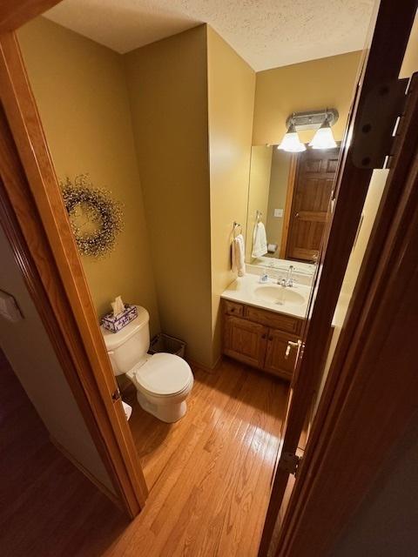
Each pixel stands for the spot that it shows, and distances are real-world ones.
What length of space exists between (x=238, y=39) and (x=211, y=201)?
2.92 feet

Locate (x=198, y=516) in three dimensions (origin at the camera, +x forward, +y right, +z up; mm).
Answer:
(1250, -55, -1311)

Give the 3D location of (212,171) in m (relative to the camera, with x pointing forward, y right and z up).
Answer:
(1.47, 0.03, 0.69)

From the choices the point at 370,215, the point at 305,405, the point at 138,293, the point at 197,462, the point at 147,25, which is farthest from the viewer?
the point at 138,293

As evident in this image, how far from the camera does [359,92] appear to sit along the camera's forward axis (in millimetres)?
366

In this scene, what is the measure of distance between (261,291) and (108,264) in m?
1.28

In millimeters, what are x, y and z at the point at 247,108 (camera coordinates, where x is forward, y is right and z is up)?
(1718, 293, 1288)

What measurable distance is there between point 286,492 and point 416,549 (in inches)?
42.9

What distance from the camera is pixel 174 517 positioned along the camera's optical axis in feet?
4.09

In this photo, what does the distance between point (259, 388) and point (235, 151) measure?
1.93m

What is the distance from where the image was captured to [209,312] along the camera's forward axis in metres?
1.87

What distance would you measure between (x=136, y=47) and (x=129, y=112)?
0.34 metres

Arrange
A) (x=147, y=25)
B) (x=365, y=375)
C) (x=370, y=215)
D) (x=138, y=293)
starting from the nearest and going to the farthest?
(x=365, y=375)
(x=370, y=215)
(x=147, y=25)
(x=138, y=293)

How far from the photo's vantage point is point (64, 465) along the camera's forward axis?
4.81ft

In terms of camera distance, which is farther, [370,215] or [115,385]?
[115,385]

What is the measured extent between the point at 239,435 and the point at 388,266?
1.76m

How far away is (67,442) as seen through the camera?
4.51ft

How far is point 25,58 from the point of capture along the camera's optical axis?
105 centimetres

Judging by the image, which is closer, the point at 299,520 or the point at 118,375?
the point at 299,520

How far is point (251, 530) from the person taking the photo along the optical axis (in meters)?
1.20

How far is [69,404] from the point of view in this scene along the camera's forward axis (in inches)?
40.1

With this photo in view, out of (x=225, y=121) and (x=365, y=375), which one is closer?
(x=365, y=375)

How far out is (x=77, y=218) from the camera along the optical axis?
1.38 metres
